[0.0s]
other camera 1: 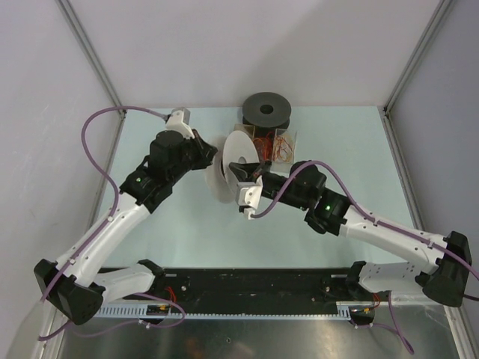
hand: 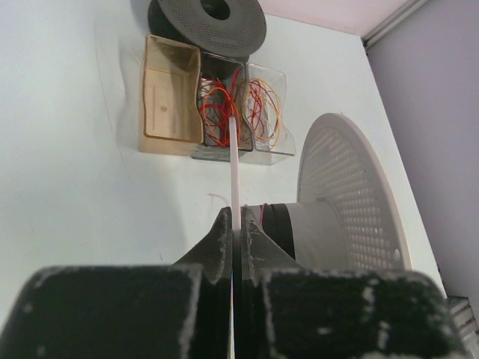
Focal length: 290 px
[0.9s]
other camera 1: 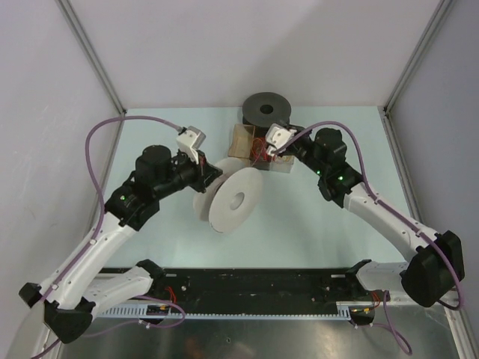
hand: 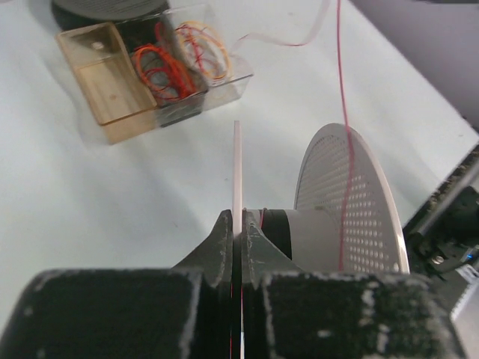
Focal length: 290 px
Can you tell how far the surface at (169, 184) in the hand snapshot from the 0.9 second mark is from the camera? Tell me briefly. 43.6 cm.
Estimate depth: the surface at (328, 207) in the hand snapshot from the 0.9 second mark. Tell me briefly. Estimated at 18.8 cm.
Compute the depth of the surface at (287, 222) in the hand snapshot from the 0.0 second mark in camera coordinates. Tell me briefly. Maybe 18.2 cm.
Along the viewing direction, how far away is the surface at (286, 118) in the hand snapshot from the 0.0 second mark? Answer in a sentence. The depth is 58.6 cm.
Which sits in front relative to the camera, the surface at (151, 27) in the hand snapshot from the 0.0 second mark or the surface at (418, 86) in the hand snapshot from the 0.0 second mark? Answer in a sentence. The surface at (151, 27) in the hand snapshot from the 0.0 second mark is closer.
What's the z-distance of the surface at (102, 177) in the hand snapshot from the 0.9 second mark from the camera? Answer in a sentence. It's 41.7 cm away.
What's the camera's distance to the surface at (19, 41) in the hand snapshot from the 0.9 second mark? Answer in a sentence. It's roughly 45.7 cm from the lens.
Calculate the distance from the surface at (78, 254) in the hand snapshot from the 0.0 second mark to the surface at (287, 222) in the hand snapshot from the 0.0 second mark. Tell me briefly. Roughly 29.6 cm.
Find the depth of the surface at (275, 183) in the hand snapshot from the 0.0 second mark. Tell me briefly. Close to 52.9 cm.
